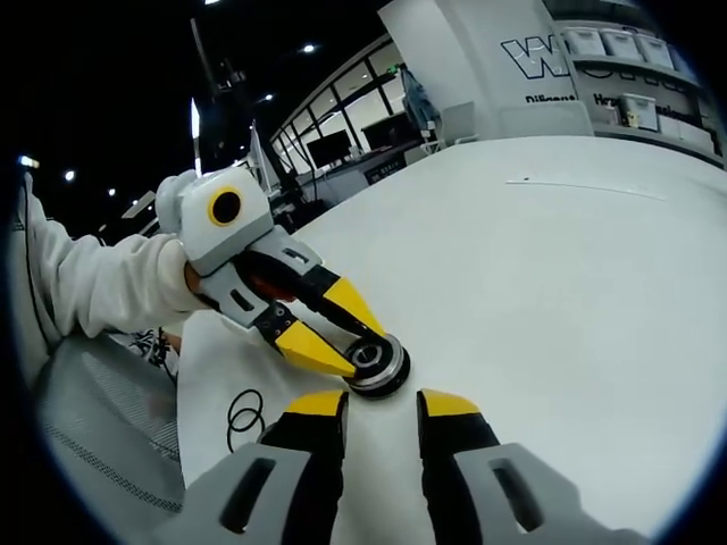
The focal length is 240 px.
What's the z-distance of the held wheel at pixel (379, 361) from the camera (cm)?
About 13.4 cm from the camera.

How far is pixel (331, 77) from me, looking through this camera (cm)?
Depth: 282.4 cm.

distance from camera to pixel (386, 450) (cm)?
10.5 cm.

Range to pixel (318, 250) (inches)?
Maybe 15.8 in.

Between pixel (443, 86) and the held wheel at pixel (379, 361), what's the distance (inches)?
My estimate is 101.9 in.

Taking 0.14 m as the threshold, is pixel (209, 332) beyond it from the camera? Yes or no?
Yes.

